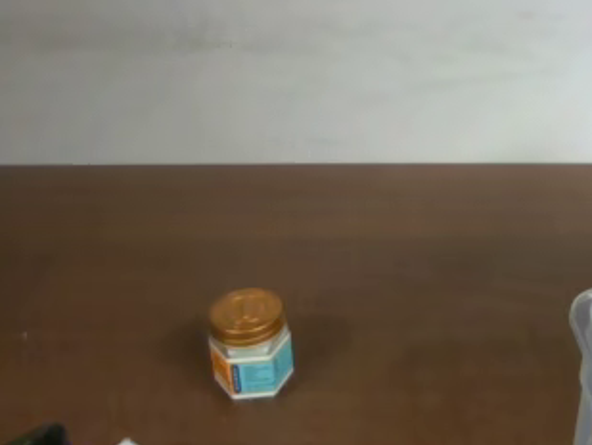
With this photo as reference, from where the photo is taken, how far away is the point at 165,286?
45.9cm

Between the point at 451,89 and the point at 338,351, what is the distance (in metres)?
0.317

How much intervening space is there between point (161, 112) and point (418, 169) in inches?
10.14

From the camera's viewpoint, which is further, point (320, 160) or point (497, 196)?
point (320, 160)

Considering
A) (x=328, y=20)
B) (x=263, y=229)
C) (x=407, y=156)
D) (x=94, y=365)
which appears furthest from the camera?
(x=407, y=156)

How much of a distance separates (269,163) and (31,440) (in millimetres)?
561

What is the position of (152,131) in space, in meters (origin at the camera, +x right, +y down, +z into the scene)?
(-0.139, -0.090, 0.642)

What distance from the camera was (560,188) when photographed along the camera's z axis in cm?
55.7

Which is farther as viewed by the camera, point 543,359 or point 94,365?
point 94,365

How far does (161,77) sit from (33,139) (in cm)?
15.2

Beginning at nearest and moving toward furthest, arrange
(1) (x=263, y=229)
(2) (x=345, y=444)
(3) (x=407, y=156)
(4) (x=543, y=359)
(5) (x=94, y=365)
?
1. (2) (x=345, y=444)
2. (4) (x=543, y=359)
3. (5) (x=94, y=365)
4. (1) (x=263, y=229)
5. (3) (x=407, y=156)

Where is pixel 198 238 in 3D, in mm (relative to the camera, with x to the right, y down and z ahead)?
(-76, 13, 516)

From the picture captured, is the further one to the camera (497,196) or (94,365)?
(497,196)

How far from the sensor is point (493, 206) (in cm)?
53.4

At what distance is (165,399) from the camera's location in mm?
357

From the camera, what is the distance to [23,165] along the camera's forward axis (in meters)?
0.673

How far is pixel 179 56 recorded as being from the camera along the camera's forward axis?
0.605 meters

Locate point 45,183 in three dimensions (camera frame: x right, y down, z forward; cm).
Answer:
(-23.6, -3.7, 63.0)

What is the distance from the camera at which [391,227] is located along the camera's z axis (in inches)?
20.13

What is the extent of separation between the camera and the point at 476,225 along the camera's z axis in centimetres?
50.5

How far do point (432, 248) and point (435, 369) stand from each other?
0.139m

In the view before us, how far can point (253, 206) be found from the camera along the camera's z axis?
1.846 feet

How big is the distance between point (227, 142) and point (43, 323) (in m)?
0.272
